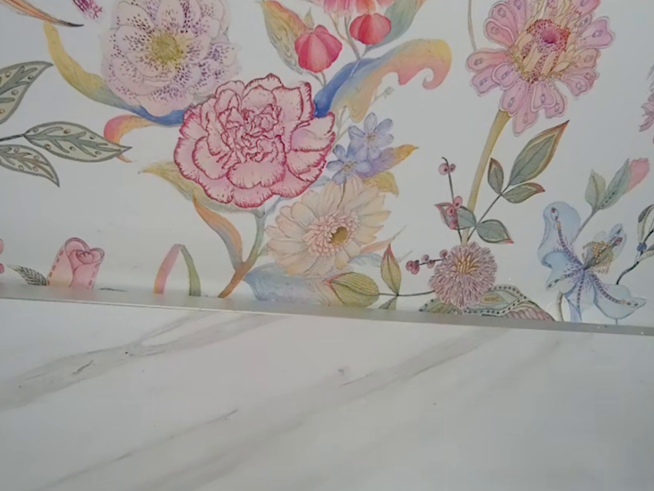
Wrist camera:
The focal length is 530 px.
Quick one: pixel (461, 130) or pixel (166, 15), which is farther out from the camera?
Pixel (461, 130)
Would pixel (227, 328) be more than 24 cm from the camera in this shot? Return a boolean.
True
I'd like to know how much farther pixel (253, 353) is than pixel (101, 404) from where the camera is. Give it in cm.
Approximately 9 cm
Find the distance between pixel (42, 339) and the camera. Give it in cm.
Approximately 45 cm
